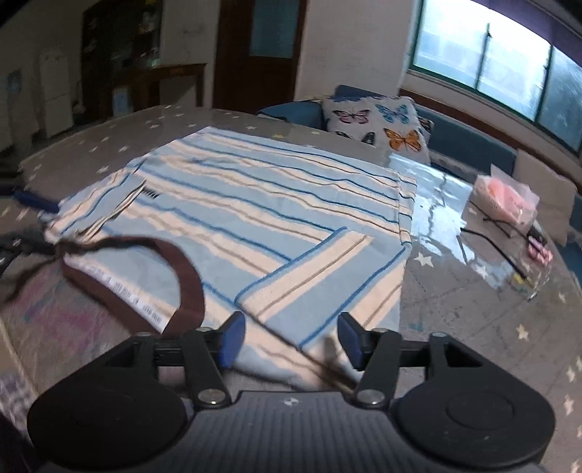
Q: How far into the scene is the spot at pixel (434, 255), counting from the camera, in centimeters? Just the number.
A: 28.1
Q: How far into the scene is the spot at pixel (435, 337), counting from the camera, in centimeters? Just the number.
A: 8.6
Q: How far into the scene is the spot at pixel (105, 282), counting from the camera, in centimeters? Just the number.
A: 18.6
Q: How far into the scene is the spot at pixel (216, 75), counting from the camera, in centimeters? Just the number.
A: 209.8
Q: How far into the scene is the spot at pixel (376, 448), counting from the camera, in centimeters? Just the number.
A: 4.0
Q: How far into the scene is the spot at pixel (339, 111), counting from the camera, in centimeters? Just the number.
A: 147.3
